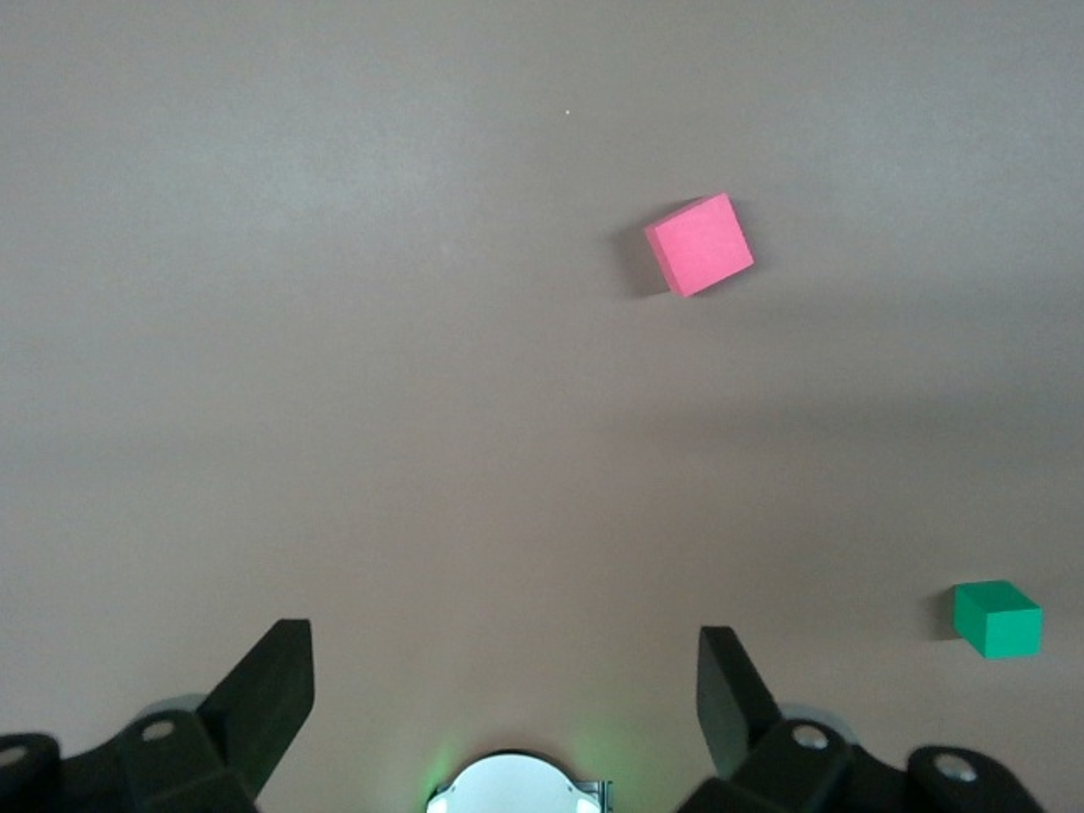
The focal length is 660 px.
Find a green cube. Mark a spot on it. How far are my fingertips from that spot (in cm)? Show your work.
Where the fingertips would meet: pixel (506, 661), depth ~ 16.4 cm
Green cube: pixel (1000, 619), depth ~ 59.4 cm
Forward = object depth - fingertip depth = 59.4 - 16.4 = 43.0 cm
Right of the fingertips ~ 42.4 cm
Down from the fingertips ~ 12.5 cm
Distance = sqrt(forward**2 + right**2 + down**2) = sqrt(43.0**2 + 42.4**2 + 12.5**2) = 61.7 cm
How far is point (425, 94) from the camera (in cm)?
52.7
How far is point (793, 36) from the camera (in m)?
0.51
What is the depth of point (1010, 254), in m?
0.55
